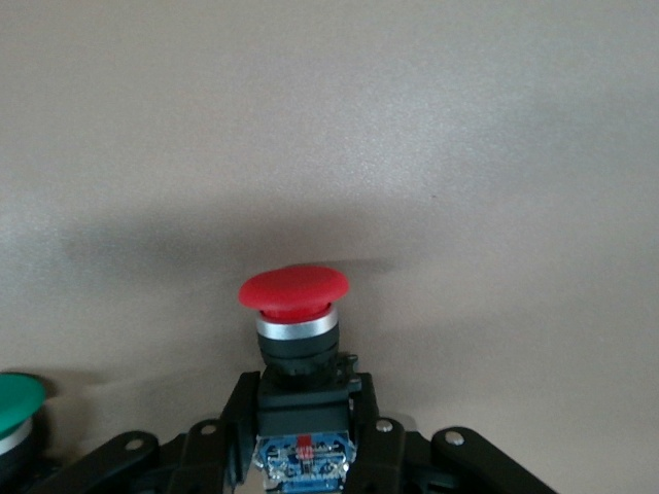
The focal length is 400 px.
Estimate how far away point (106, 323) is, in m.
0.162
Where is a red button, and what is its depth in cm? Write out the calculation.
Position in the image: (296, 293)
Edges: (239, 294), (344, 294)
Size in the image = 344 - 239 = 105 px
Actual size ~ 3.8 cm
Depth = focal length * actual size / size in the image = 400 * 3.8 / 105 = 14.5 cm
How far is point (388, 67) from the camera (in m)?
0.148
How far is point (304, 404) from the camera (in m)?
0.139
